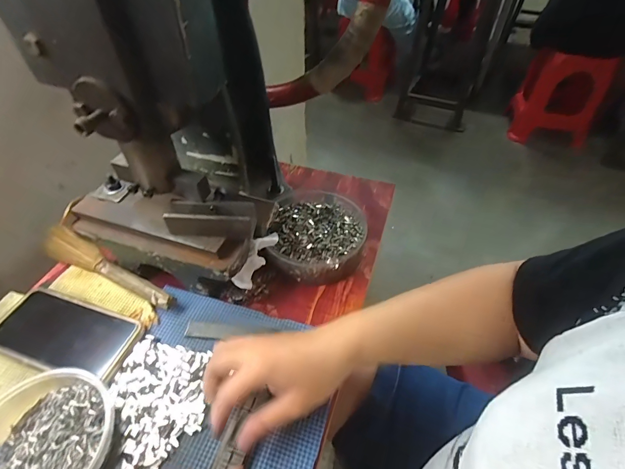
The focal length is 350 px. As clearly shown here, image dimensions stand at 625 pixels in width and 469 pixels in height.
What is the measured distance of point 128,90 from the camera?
0.913 feet

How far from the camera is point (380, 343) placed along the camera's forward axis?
33.7cm

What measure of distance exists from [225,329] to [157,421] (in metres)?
0.104

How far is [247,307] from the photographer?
1.348 feet

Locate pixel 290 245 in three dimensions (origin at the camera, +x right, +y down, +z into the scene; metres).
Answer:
(-0.028, 0.014, 0.444)

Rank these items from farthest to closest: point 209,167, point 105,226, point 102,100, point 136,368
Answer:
1. point 209,167
2. point 105,226
3. point 136,368
4. point 102,100

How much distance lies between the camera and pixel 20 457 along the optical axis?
29.0 centimetres

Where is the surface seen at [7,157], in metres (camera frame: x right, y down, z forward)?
(-0.443, -0.112, 0.509)

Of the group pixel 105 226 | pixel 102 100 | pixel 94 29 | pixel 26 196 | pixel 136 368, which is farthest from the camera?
pixel 26 196

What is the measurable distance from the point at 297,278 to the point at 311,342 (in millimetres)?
132

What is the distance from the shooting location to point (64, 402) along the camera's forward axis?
31.1cm

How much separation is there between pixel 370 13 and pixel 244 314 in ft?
1.211

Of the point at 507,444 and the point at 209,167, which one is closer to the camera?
the point at 507,444

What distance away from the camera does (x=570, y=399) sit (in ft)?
0.646

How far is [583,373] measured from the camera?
0.202 m

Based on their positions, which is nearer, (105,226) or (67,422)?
(67,422)

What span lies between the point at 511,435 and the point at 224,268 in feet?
0.912

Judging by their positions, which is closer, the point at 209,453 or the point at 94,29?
the point at 94,29

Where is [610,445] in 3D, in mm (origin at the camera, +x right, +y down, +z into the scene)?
(149, 105, 174)

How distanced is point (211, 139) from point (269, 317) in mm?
228

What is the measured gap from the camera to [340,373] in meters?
0.311

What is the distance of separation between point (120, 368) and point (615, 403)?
1.306 feet

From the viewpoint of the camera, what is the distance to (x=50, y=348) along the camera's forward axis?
1.200 ft
